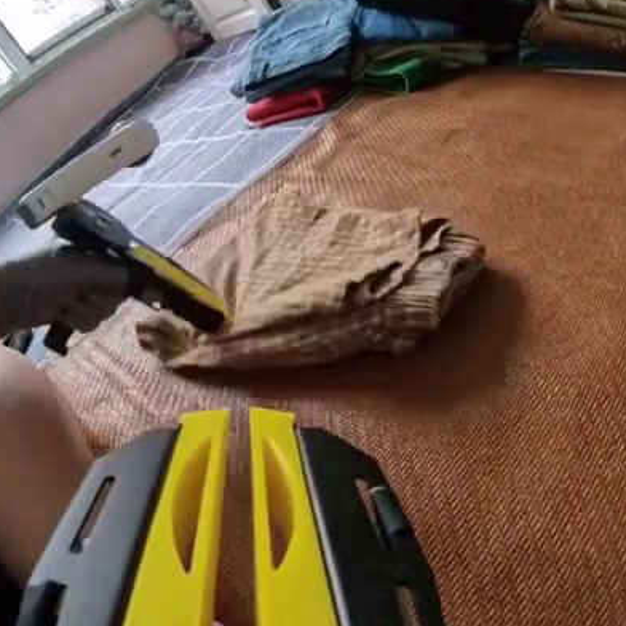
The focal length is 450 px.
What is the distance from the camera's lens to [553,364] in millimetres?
353

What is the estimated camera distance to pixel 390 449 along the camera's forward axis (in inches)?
13.75

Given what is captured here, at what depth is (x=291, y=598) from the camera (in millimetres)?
63

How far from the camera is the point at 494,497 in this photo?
0.954ft

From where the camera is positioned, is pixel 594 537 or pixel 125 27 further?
pixel 125 27

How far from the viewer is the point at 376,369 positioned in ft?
1.351

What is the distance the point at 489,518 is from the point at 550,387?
0.122 metres

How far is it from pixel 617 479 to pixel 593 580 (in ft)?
0.246

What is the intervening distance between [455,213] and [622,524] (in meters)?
0.405

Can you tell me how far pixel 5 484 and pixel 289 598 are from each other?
15.99 inches

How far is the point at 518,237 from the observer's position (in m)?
0.487

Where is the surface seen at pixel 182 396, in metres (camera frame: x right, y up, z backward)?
(-0.145, -0.090, -0.482)

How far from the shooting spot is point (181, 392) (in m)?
0.488

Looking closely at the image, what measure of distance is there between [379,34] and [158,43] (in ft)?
6.447

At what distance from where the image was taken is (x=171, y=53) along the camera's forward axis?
237.8 cm

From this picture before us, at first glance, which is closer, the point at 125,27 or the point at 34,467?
the point at 34,467

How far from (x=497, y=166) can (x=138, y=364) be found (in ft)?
1.839

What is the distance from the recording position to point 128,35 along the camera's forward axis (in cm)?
219.6

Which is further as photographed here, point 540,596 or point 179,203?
point 179,203

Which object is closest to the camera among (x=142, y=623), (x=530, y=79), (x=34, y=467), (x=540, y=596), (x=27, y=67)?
(x=142, y=623)

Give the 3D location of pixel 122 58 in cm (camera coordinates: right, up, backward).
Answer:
(-97.7, 145.7, -220.6)

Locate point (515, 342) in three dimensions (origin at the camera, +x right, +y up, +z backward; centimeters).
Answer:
(17.9, -1.9, -38.4)

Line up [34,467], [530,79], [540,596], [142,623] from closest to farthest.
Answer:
[142,623]
[540,596]
[34,467]
[530,79]
